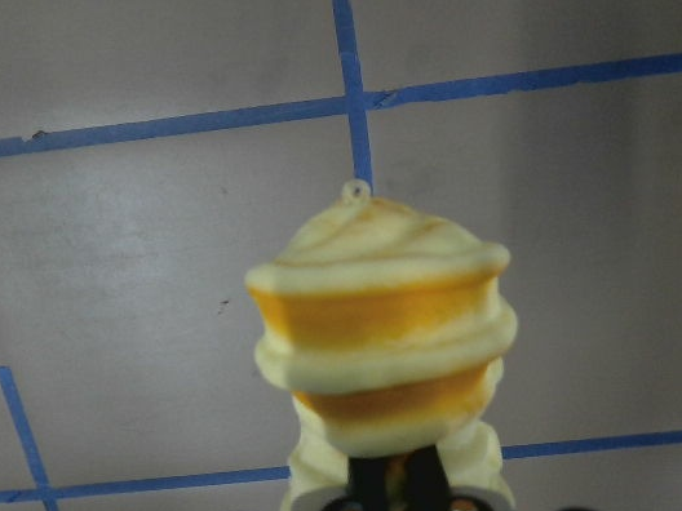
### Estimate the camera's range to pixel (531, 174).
Approximately 13.5 inches.

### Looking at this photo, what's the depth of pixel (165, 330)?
Estimated at 15.0 inches.

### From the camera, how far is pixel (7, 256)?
The depth is 14.4 inches.

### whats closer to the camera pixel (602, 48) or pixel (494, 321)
The nearer one is pixel (494, 321).

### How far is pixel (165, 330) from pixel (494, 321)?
11.0 inches

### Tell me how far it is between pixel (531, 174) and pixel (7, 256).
12.5 inches

